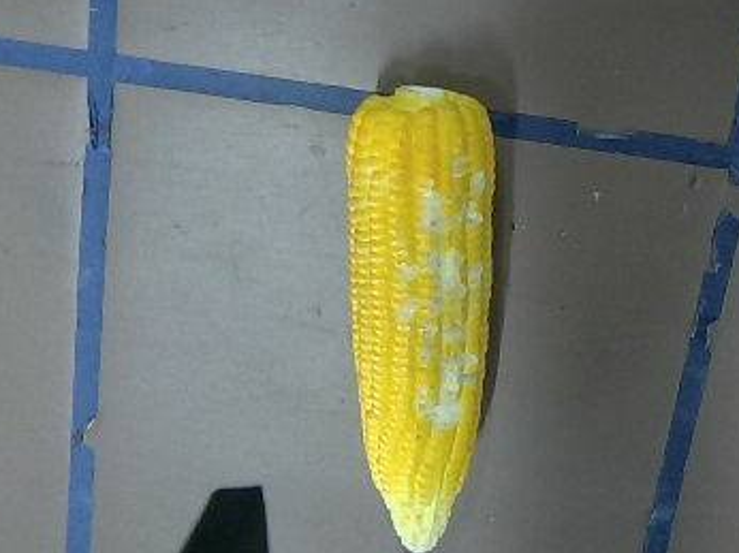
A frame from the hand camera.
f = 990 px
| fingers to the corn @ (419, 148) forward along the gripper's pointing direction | 166 millimetres |
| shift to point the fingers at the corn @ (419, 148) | left by 35 millimetres; up by 40 millimetres |
